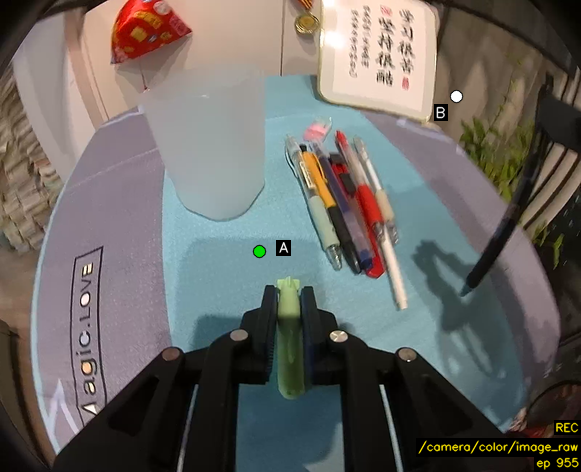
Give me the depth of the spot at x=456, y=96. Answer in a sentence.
Measured from the camera, the spot at x=456, y=96 is 510 mm away.
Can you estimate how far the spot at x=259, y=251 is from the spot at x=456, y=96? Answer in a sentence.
The segment joining the spot at x=456, y=96 and the spot at x=259, y=251 has a length of 882 mm.
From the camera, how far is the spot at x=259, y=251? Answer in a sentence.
Looking through the camera, the spot at x=259, y=251 is about 145 mm away.
